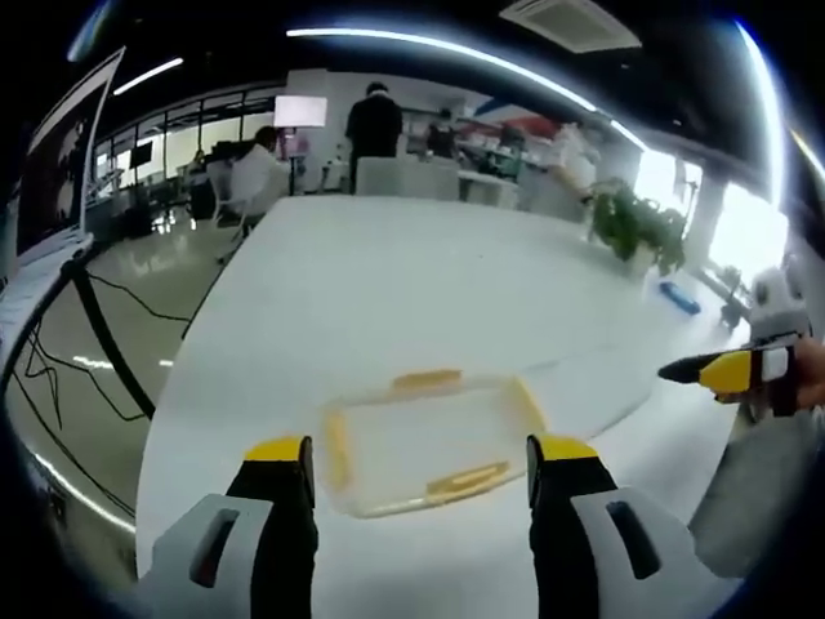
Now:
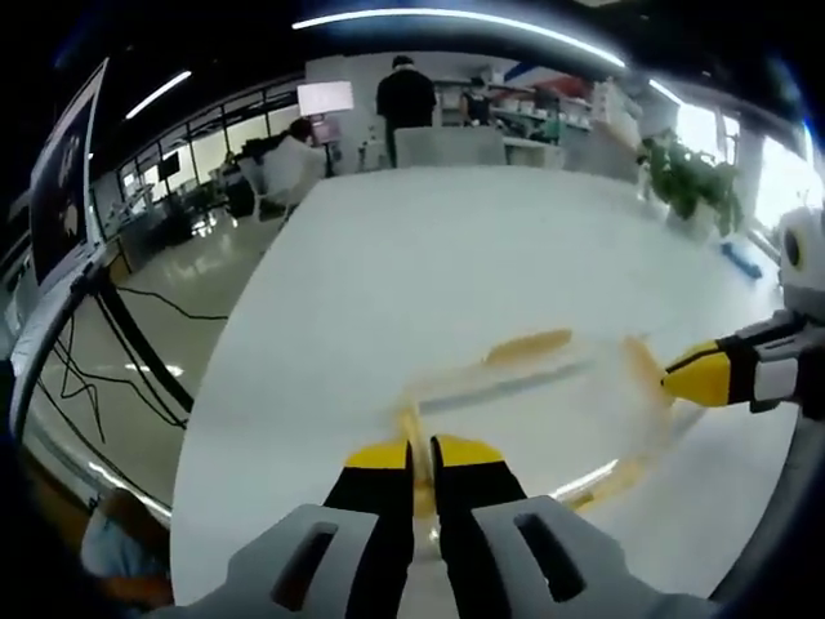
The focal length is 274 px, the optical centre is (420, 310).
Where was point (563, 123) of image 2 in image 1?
[525, 161]
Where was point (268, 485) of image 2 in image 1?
[228, 469]
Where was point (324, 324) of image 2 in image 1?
[279, 336]
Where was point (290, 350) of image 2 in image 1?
[249, 356]
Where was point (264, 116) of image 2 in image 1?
[239, 119]
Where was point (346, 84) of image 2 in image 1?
[322, 100]
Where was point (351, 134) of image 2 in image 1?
[318, 152]
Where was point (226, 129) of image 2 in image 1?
[200, 126]
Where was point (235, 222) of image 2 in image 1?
[193, 224]
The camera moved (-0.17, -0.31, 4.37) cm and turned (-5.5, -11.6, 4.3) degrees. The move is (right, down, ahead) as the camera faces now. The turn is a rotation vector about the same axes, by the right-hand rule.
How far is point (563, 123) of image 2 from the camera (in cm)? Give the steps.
In image 1: (525, 161)
Lens distortion: too large to triangulate
Estimated depth ≈ 328.9 cm
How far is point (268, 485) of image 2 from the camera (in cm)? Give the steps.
In image 1: (228, 469)
Lens distortion: too large to triangulate
Estimated depth ≈ 13.4 cm
